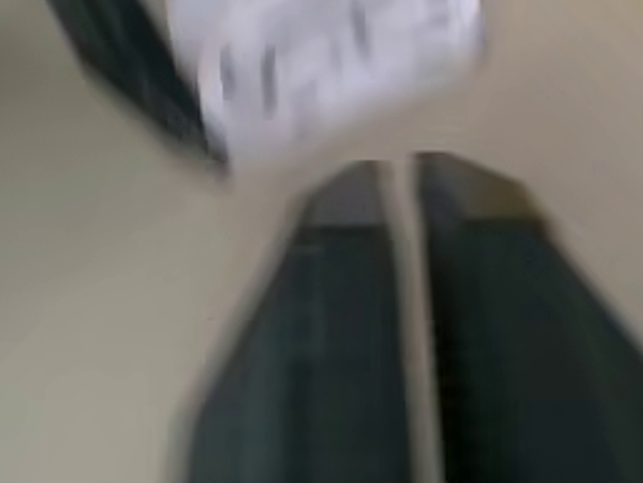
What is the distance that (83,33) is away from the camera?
0.638ft

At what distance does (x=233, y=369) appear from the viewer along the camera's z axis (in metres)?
0.071

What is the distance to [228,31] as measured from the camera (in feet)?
0.561

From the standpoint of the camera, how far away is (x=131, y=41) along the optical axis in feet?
0.618

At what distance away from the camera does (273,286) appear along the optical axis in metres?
0.074

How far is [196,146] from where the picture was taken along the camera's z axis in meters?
0.187
